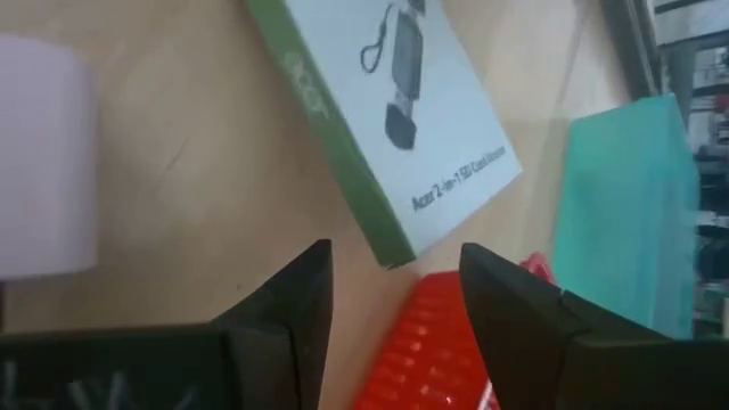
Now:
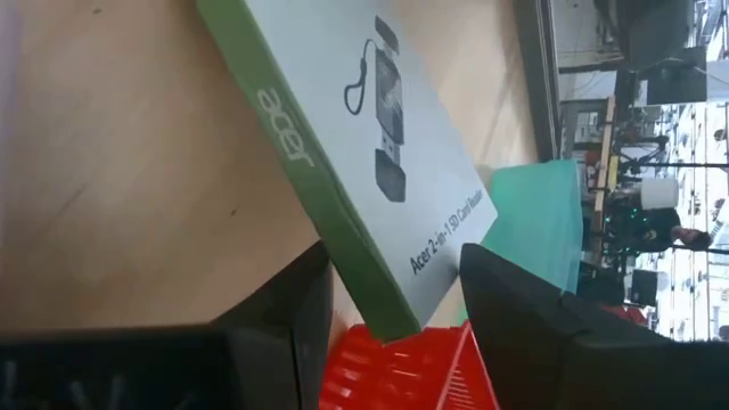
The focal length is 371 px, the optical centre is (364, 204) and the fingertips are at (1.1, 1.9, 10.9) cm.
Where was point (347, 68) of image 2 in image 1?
[366, 31]
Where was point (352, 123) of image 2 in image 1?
[366, 80]
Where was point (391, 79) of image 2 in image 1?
[412, 39]
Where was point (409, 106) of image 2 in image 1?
[429, 63]
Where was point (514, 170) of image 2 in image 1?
[595, 117]
